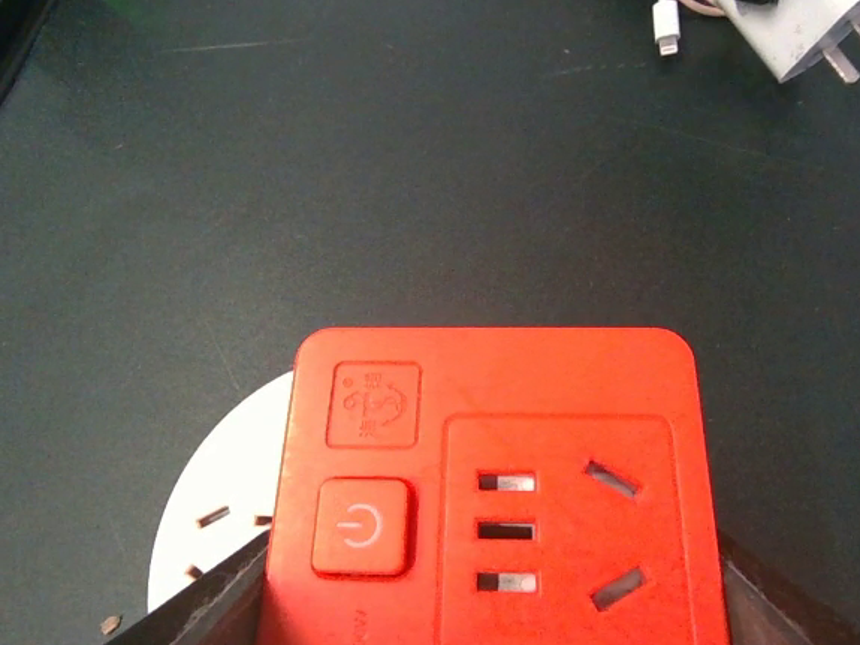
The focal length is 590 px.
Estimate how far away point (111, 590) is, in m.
0.159
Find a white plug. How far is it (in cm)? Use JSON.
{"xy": [799, 32], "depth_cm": 18.5}
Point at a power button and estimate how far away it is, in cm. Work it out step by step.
Pixel: (364, 511)
Endpoints: (359, 573), (362, 479)
Apparent size = sqrt((362 - 359)^2 + (573 - 479)^2) = 94 px
Real size ≈ 1.2 cm
Depth = focal length * real size / apparent size = 590 * 1.2 / 94 = 7.5 cm
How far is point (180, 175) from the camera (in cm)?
21.6
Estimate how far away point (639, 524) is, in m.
0.073
